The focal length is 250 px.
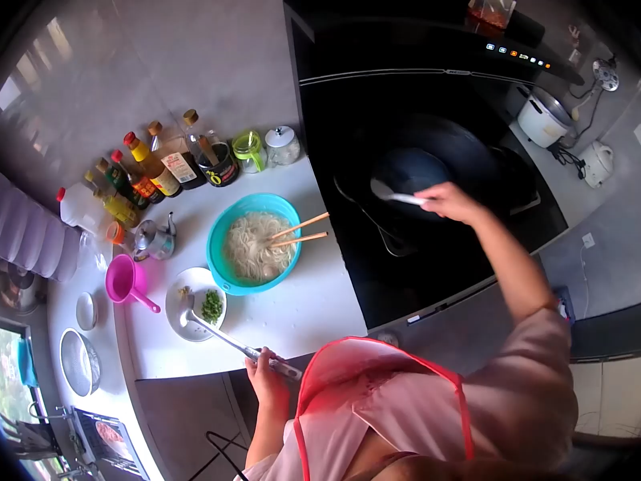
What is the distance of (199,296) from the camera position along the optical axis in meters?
0.56

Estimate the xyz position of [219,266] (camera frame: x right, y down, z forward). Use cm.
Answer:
(-22.3, 5.7, 51.2)

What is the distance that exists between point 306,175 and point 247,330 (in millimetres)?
437

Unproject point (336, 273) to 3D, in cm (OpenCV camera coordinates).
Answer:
(3.9, 7.9, 58.4)

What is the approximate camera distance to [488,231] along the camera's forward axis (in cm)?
34.5

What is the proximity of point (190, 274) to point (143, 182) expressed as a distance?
320 mm

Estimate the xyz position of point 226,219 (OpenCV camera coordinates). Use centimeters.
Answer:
(-22.6, -5.0, 55.8)

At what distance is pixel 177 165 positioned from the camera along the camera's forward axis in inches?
22.40

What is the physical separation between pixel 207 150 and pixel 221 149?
0.213 ft

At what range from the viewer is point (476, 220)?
0.37 m

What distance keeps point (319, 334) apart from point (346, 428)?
30.4 cm

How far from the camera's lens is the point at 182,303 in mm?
524

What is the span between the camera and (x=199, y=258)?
60.1 cm

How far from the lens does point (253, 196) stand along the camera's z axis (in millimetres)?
570

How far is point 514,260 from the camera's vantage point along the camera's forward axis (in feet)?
0.97

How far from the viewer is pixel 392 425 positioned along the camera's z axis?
204 millimetres

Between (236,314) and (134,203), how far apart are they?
0.50m
